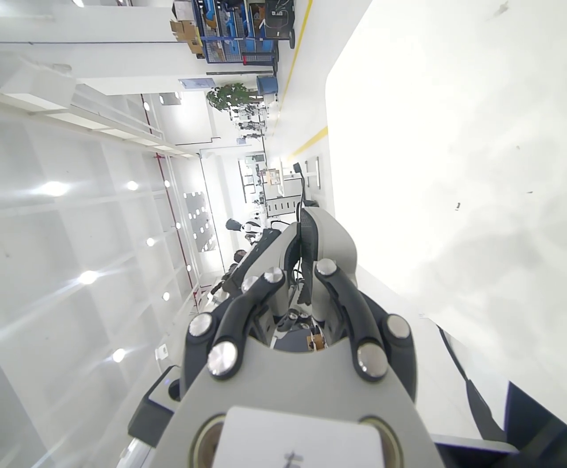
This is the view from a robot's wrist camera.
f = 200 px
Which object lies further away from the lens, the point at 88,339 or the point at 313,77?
point at 88,339
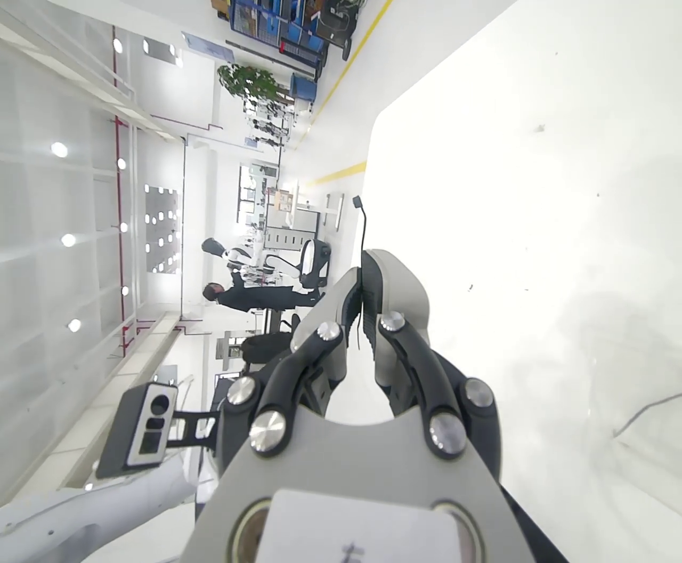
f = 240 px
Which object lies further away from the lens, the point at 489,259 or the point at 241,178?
point at 241,178
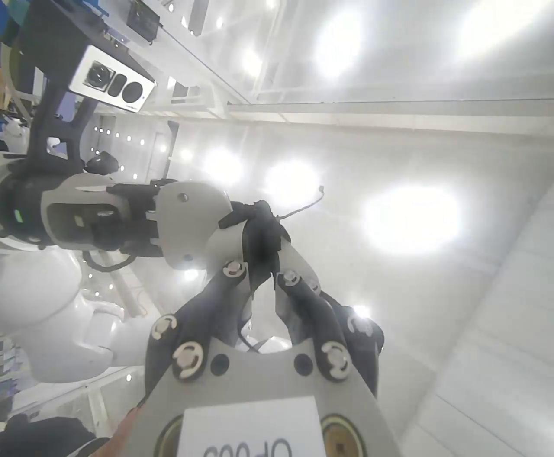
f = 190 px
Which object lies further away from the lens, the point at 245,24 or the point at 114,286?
point at 114,286
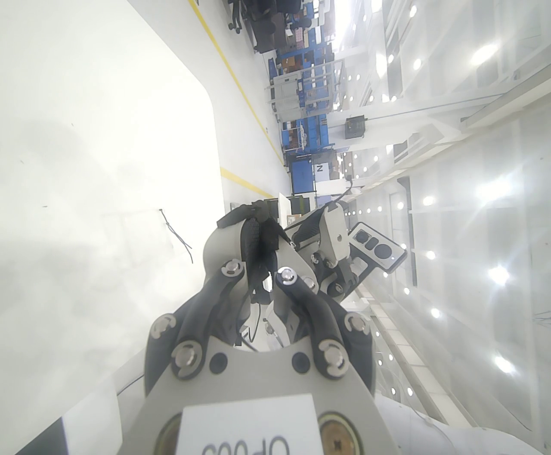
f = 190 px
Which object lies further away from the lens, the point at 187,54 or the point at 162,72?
point at 187,54
